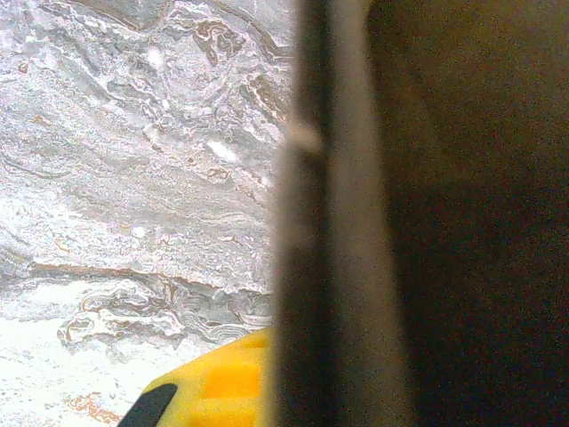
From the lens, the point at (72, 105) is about 0.313 meters away.
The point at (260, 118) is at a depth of 0.379 meters.
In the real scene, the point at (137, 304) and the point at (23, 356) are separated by 0.094 meters, point to point.
